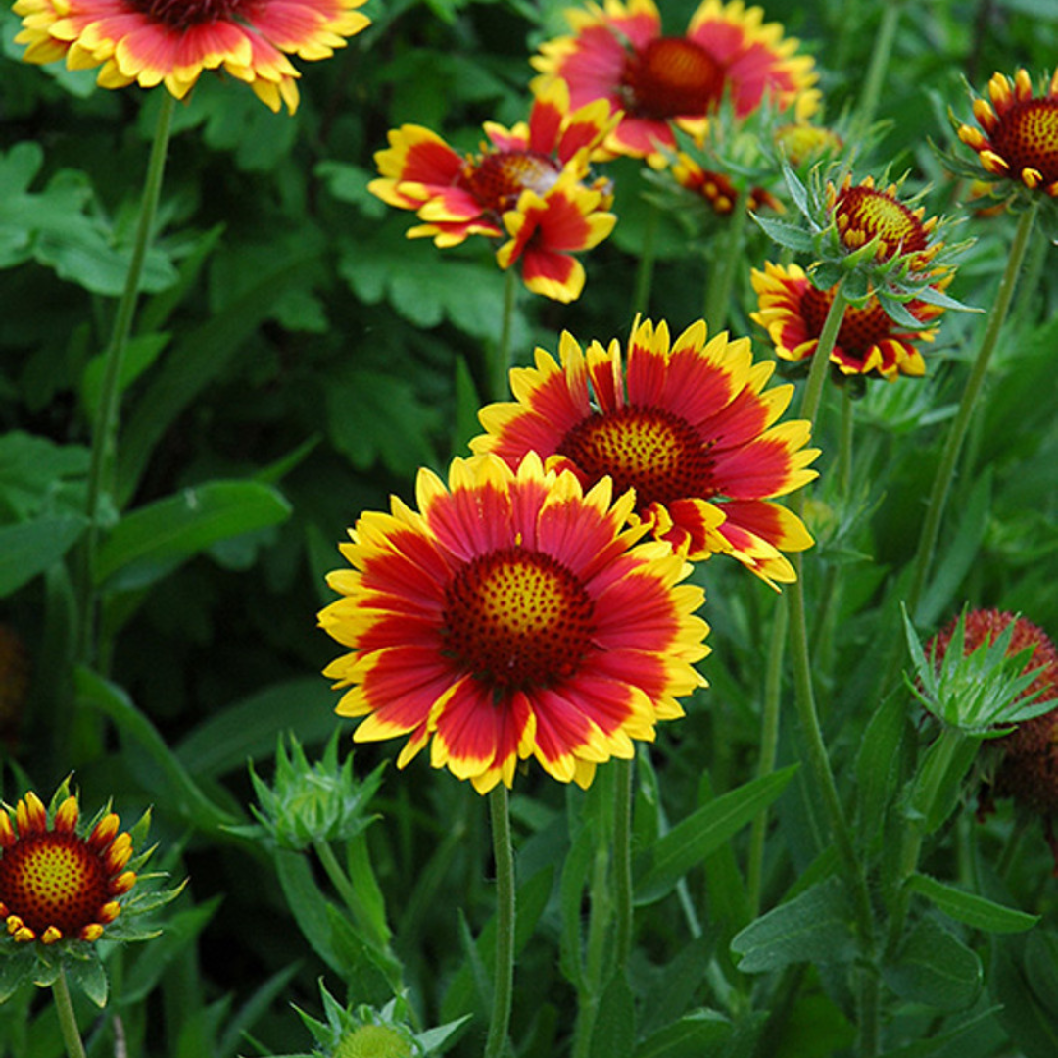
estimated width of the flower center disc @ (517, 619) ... 0.028 meters.
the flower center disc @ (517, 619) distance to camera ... 0.400 meters.
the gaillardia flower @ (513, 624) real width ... 0.068 meters.
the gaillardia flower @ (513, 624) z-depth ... 0.400 meters.
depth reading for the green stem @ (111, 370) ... 0.547 meters.
